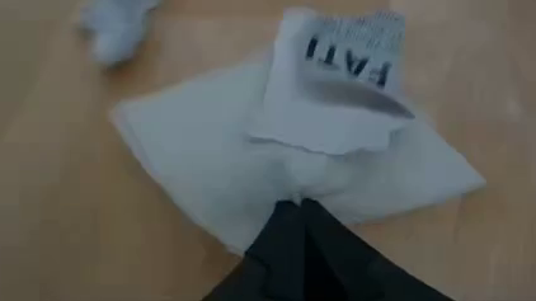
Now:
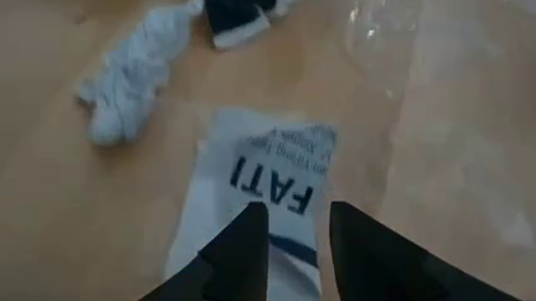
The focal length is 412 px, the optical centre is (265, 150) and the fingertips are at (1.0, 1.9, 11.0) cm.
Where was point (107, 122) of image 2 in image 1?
[107, 45]
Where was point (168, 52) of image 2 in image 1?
out of view
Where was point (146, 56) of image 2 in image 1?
out of view
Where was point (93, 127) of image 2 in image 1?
[97, 51]
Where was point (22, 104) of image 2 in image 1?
[31, 38]
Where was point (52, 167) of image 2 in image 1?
[69, 90]
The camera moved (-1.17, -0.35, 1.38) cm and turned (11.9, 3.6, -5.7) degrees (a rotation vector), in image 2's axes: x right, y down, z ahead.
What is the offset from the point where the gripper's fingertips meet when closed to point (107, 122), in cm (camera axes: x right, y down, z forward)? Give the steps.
Same point in image 1: (107, 45)
Lens distortion: small
With the camera's turn undone = (107, 45) rotated by (-11.9, -3.6, 5.7) degrees = (90, 115)
Parallax in x = 90 - 107 = -17 px
Pixels from centre = 90 - 265 = -175 px
Depth = (focal length * move right - pixels from centre * move ahead) / parallax = (412 * (-1.17) - (-175) * 1.38) / (-17) = (-482.04 - (-241.5)) / (-17) = -240.54 / (-17) = 14.1 cm
Right of the camera = (x - centre x) * depth / focal length = (107 - 265) * 14.1 / 412 = -5.4 cm
Down from the camera = (y - centre y) * depth / focal length = (122 - 150) * 14.1 / 412 = -1.0 cm
Offset = (right, down, depth) - fingertips = (-5.4, -1.0, 14.1) - (1.0, 1.9, 11.0) = (-6.4, -2.9, 3.1) cm
Is that point where the fingertips would close? no
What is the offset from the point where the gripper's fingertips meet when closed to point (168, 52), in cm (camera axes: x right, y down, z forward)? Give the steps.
Same point in image 1: out of view, so can't triangulate
Estimated depth ≈ 16.0 cm
Right of the camera = (x - centre x) * depth / focal length = (168 - 265) * 16.0 / 412 = -3.8 cm
Down from the camera = (y - centre y) * depth / focal length = (52 - 150) * 16.0 / 412 = -3.8 cm
Offset = (right, down, depth) - fingertips = (-3.8, -3.8, 16.0) - (1.0, 1.9, 11.0) = (-4.8, -5.7, 5.0) cm
Is that point where the fingertips would close? no
